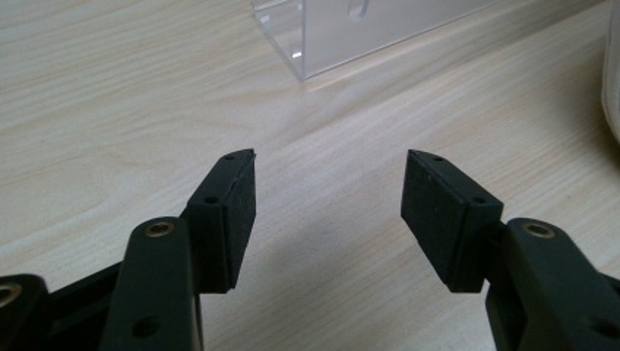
Prompt: What depth would a depth sensor at the camera report for the surface at <275, 145>?
Response: 0.151 meters

Prompt: Give me the range from the camera to the rack at pixel <344, 32>.
Response: 0.155 meters

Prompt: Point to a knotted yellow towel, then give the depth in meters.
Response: not in view

